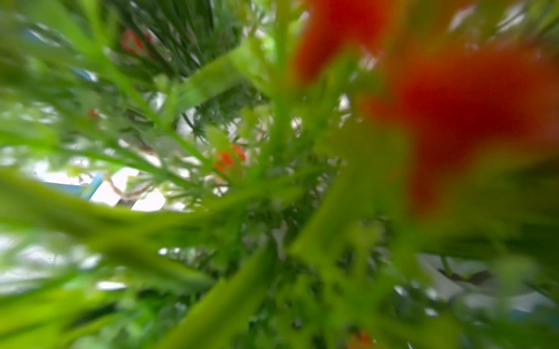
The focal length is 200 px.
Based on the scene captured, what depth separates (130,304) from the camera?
83 mm

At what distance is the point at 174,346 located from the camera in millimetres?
54

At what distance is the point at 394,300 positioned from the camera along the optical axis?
3.09 inches

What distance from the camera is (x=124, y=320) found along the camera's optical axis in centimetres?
8.0

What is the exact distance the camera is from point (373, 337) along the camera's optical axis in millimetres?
71

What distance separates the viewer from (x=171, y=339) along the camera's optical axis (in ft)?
0.181

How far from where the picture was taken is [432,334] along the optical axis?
67 mm

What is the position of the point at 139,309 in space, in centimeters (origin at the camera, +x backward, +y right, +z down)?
(-8.1, -5.7, 5.1)

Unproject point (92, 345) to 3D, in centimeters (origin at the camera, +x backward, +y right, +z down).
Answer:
(-7.3, -6.9, 5.9)

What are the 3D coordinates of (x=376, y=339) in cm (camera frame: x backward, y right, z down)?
(-7.0, 3.3, 5.2)

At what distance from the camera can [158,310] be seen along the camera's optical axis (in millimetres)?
80

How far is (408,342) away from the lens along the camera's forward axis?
0.237 feet
